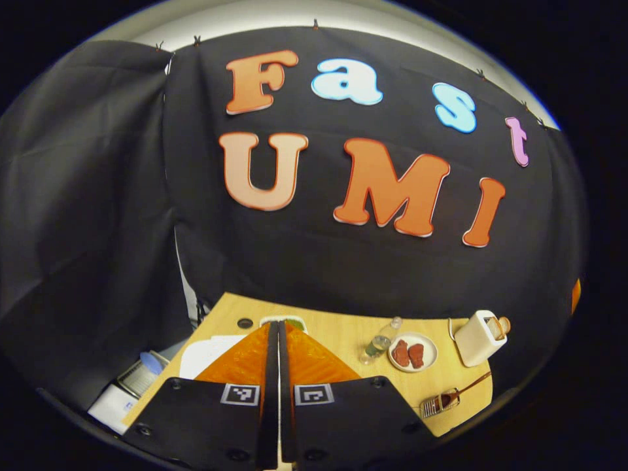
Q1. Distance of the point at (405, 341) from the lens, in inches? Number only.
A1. 25.0

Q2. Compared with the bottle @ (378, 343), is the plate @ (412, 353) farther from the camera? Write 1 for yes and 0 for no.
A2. 1

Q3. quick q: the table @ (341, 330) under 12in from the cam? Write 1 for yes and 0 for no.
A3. 0

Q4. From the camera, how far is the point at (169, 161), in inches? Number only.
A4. 27.8

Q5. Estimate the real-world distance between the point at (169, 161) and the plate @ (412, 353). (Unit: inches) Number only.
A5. 51.1

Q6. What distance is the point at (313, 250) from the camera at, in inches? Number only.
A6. 28.8

